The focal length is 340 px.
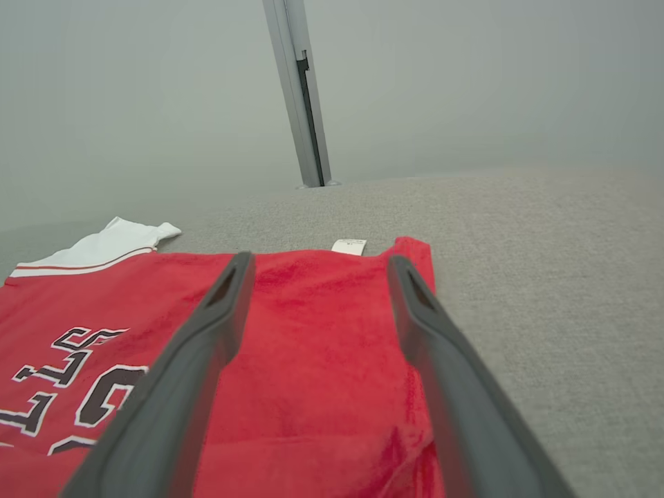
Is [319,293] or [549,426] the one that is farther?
[319,293]

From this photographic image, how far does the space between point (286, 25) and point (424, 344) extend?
2.127ft

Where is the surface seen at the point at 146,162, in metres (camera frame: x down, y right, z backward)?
(-0.193, -0.414, -0.735)

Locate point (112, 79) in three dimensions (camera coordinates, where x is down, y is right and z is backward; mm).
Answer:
(-333, -431, -637)

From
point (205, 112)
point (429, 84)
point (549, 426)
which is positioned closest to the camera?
point (549, 426)

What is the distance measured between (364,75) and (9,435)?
64.7 centimetres

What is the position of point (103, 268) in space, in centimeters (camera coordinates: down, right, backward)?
(1.9, -22.6, -32.5)

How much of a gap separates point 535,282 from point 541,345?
5.4 centimetres

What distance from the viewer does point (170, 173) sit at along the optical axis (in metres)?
0.744

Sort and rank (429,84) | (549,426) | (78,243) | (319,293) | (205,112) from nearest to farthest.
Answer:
(549,426) → (319,293) → (78,243) → (429,84) → (205,112)

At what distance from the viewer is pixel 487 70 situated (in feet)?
1.906

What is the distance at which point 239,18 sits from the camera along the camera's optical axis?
22.15 inches

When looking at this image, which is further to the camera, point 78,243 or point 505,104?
point 505,104

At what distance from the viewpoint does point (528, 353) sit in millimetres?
191

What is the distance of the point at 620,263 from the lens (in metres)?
0.238

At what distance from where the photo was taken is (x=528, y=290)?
228 mm

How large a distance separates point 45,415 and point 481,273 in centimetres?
30.2

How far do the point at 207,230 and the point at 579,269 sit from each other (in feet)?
1.104

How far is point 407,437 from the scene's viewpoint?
0.493 ft

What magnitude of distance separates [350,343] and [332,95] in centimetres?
54.8

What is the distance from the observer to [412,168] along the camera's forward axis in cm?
69.7

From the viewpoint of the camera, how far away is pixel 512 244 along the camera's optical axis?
0.885 ft

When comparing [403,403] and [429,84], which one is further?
[429,84]
